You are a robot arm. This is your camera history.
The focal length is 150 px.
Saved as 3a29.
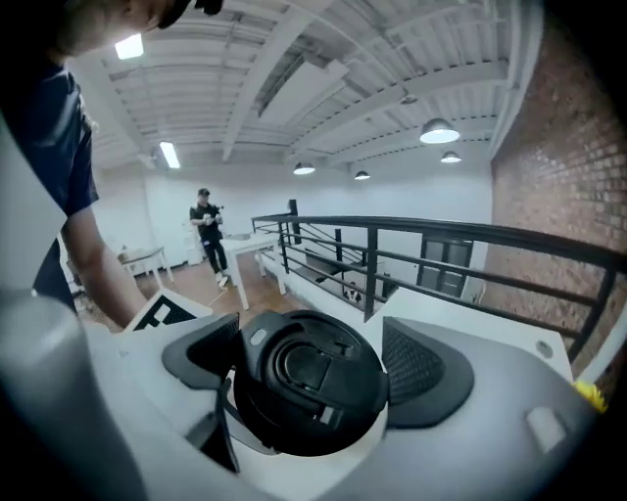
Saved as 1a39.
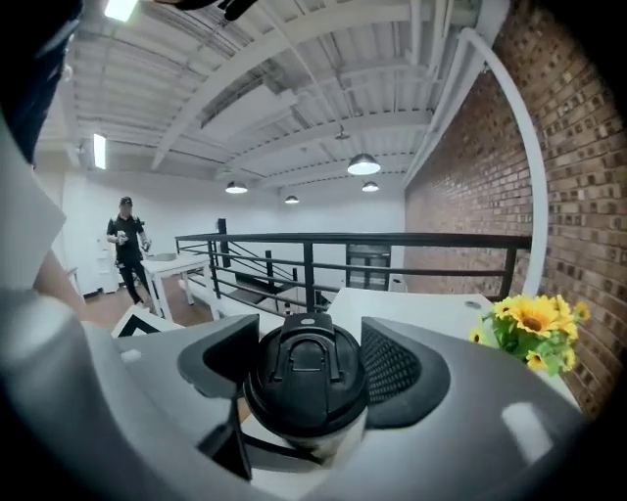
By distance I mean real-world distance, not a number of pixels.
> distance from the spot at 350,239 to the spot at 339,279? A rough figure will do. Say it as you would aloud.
Four hundred sixty-one centimetres.
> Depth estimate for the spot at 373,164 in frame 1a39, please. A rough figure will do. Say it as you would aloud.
One hundred eighty-three centimetres.
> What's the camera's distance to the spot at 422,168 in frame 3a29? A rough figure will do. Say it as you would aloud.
Three hundred seventy-three centimetres.
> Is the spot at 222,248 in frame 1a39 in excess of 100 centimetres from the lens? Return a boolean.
True
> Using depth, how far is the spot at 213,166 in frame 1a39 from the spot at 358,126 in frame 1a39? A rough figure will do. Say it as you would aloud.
Three hundred ninety-six centimetres.
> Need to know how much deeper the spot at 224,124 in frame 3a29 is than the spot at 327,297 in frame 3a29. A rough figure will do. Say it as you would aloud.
Sixty-seven centimetres.
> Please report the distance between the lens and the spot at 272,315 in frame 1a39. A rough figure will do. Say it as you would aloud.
One hundred thirty-nine centimetres.
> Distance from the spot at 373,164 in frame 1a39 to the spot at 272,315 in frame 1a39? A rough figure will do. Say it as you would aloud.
Two hundred twenty-eight centimetres.
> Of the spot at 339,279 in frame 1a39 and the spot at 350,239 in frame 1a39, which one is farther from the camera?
The spot at 339,279 in frame 1a39.
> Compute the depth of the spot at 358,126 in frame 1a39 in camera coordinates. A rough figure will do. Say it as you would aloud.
One hundred ninety-six centimetres.
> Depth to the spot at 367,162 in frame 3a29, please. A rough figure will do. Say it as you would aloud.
Five hundred eleven centimetres.
